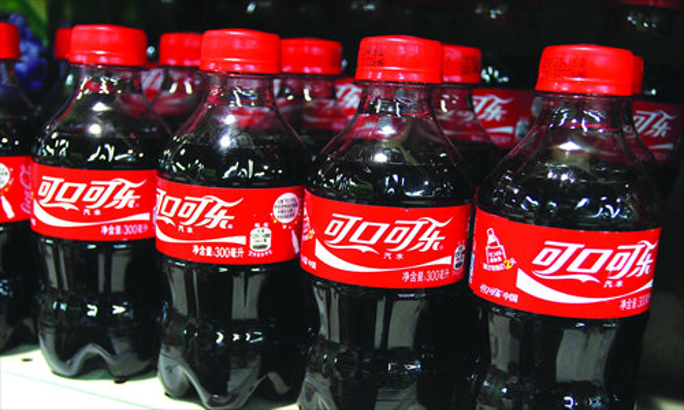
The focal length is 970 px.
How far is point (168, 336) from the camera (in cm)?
38.4
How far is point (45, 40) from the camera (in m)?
0.544
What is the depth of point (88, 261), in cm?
39.8
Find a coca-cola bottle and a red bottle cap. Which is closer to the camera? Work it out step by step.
Coca-cola bottle: pixel (100, 211), depth ≈ 38.5 cm
Red bottle cap: pixel (586, 70), depth ≈ 31.1 cm
Comparison: 31.1 < 38.5
Answer: red bottle cap
